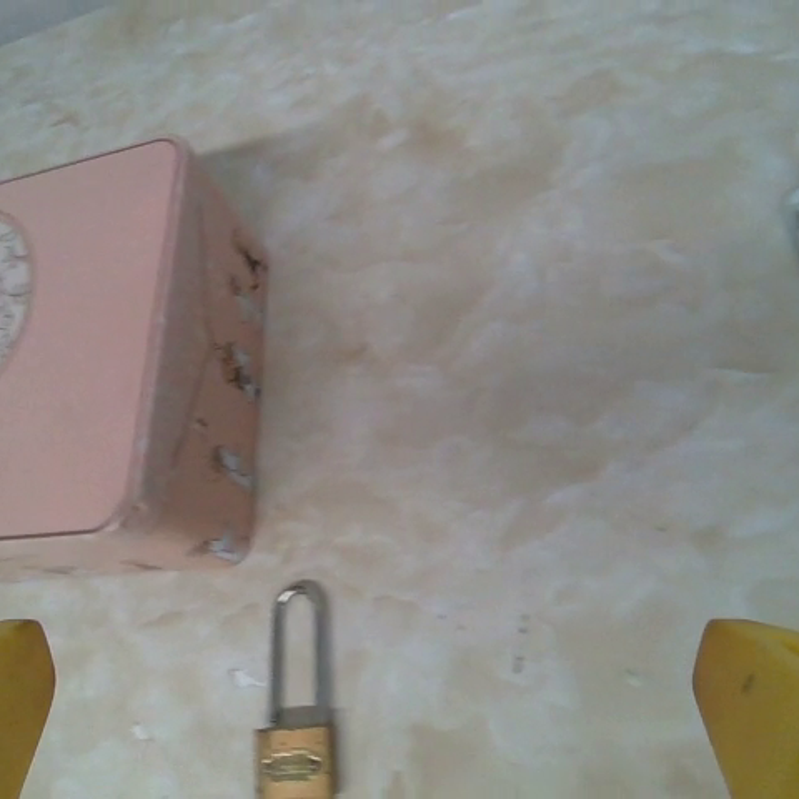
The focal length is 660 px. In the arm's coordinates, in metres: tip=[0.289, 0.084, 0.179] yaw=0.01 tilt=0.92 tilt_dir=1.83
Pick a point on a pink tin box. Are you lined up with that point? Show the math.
Pink tin box: at (49, 333)
Spot straight below the gripper: (516, 685)
Error right in the picture ≈ -0.162 m
Error up in the picture ≈ 0.131 m
Picture right, in the arm's axes = (cos(yaw), sin(yaw)) = (cos(0.01), sin(0.01)) = (1.000, 0.010)
Picture up, in the arm's axes = (-sin(yaw), cos(yaw)) = (-0.010, 1.000)
Move = error right * picture right + error up * picture up = -0.162 * (1.000, 0.010) + 0.131 * (-0.010, 1.000) = (-0.163, 0.129) m
Goal = tip + move = (0.289, 0.084) + (-0.163, 0.129) = (0.126, 0.213) m
Length of the move = sqrt((-0.163)^2 + 0.129^2) = 0.208 m
Lined up (within 0.02 m)? 0.208 >= 0.02, so no
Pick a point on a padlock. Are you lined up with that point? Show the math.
Padlock: at (293, 748)
Spot straight below the gripper: (516, 685)
Error right in the picture ≈ -0.083 m
Error up in the picture ≈ -0.021 m
Picture right, in the arm's axes = (cos(yaw), sin(yaw)) = (cos(0.01), sin(0.01)) = (1.000, 0.010)
Picture up, in the arm's axes = (-sin(yaw), cos(yaw)) = (-0.010, 1.000)
Move = error right * picture right + error up * picture up = -0.083 * (1.000, 0.010) + (-0.021) * (-0.010, 1.000) = (-0.083, -0.022) m
Goal = tip + move = (0.289, 0.084) + (-0.083, -0.022) = (0.206, 0.062) m
Length of the move = sqrt((-0.083)^2 + (-0.022)^2) = 0.086 m
Lined up (within 0.02 m)? 0.086 >= 0.02, so no
